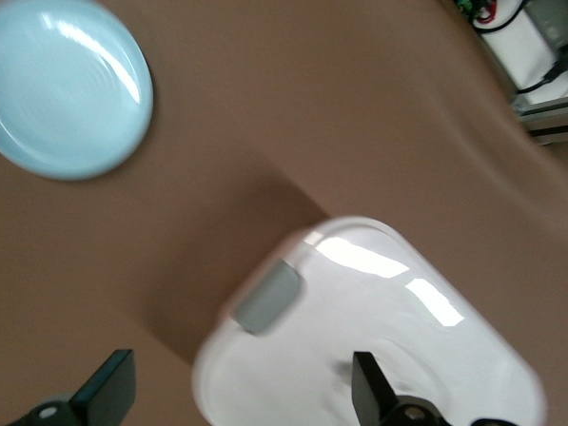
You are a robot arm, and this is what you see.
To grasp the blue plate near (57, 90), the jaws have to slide left.
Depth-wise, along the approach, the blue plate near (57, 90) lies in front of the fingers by 251 mm.
